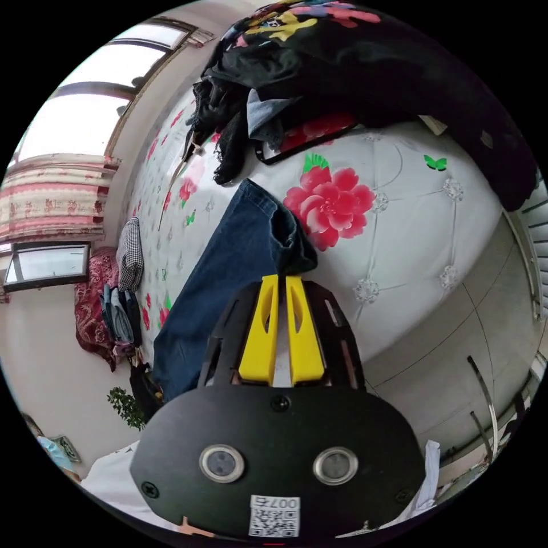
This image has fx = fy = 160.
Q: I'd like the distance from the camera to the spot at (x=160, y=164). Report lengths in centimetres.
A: 65.0 cm.
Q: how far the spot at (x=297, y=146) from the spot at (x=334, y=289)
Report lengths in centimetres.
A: 27.1 cm.
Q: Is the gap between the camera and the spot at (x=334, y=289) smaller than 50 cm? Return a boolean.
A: True
